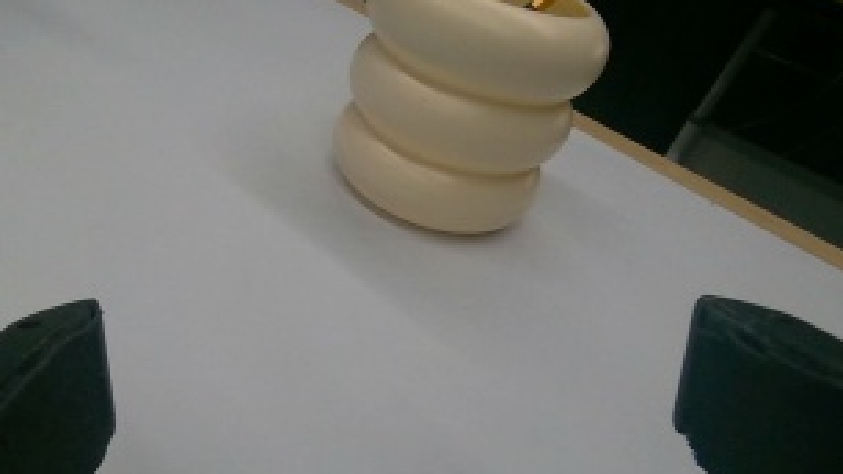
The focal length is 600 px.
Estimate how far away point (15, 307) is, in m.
0.19
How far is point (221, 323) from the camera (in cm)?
20.2
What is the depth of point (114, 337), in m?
0.19
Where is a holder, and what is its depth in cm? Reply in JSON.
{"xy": [472, 86], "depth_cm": 22.9}
